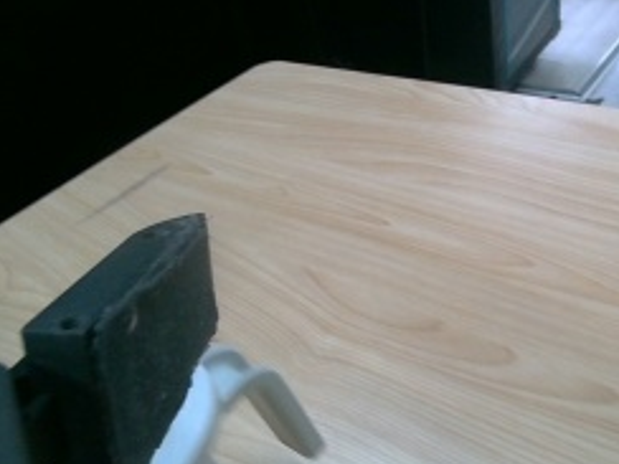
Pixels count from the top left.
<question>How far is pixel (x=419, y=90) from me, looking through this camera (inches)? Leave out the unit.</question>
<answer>19.3</answer>
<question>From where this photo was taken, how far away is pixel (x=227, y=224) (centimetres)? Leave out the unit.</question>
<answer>40.5</answer>
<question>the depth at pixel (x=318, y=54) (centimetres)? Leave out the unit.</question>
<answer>126.2</answer>
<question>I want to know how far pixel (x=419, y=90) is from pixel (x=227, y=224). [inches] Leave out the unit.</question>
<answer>8.6</answer>
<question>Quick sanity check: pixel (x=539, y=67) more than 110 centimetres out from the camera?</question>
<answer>Yes</answer>
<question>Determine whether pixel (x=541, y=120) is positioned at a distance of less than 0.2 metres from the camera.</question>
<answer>No</answer>
